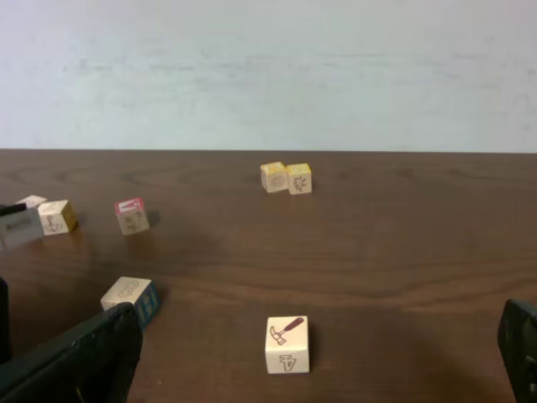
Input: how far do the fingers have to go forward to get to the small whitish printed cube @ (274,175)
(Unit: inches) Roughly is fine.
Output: 15 inches from the fingertips.
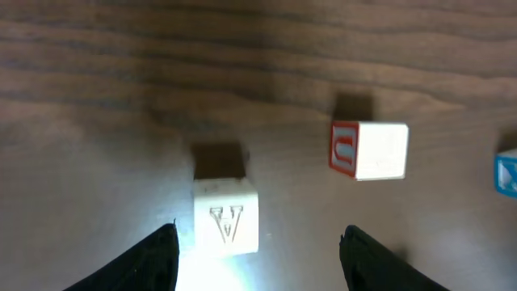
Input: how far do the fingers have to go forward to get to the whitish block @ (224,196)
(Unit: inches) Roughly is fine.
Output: 1 inch from the fingertips.
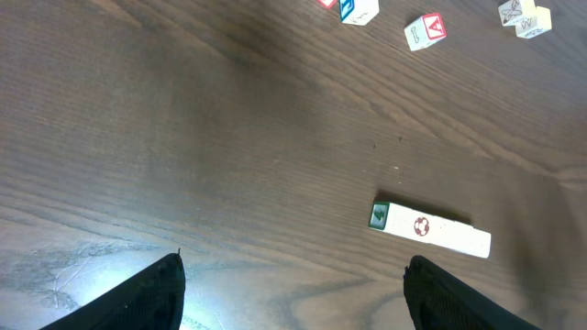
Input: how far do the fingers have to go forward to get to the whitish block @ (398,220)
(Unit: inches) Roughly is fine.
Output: 7 inches from the fingertips.
